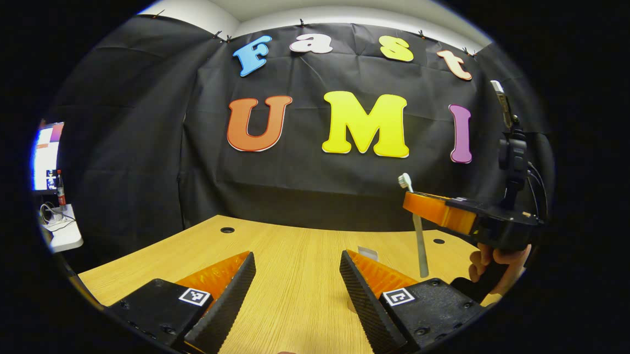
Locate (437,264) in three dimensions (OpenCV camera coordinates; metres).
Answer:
(0.352, 0.271, 0.341)

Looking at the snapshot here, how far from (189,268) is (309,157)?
0.570 m

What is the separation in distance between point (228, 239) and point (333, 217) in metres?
0.399

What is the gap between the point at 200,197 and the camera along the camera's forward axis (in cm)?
68.4

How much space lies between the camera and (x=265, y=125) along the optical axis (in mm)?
680

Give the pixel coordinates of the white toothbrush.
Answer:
(418,239)

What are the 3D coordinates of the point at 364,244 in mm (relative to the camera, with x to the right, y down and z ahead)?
(168, 251, 524)

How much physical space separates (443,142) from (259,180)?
0.796 meters

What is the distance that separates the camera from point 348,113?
0.648 metres

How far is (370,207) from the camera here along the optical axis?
654mm

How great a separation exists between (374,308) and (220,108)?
2.893 ft

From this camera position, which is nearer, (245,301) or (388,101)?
(245,301)

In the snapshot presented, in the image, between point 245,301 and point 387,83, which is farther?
point 387,83

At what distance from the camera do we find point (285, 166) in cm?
67.2

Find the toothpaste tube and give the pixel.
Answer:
[367, 252]

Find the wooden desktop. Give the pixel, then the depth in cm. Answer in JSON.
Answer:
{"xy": [292, 256], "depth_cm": 42.3}

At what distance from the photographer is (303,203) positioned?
0.670m

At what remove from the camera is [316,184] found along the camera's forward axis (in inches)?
26.15

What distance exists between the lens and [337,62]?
0.641 meters
